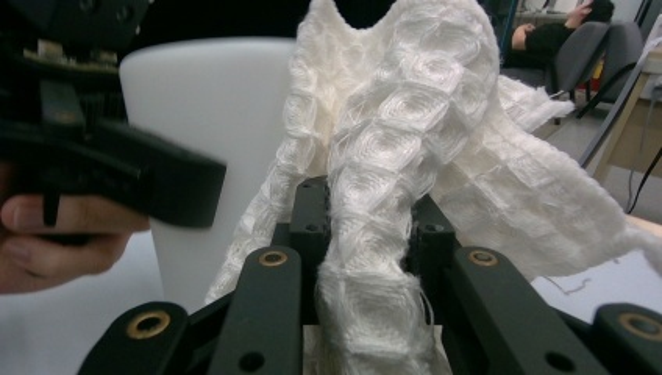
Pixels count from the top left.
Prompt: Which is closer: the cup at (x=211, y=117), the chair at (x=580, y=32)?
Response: The cup, it seems.

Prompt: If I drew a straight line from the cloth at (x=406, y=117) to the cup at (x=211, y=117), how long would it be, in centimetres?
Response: Straight line: 6.1 centimeters.

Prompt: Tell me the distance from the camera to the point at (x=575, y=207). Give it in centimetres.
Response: Depth: 10.4 centimeters.

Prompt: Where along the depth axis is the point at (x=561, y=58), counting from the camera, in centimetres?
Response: Somewhere near 280.2 centimeters.

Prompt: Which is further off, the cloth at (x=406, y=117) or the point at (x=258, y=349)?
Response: The cloth at (x=406, y=117) is further away.

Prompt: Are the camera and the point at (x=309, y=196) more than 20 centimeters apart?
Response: No

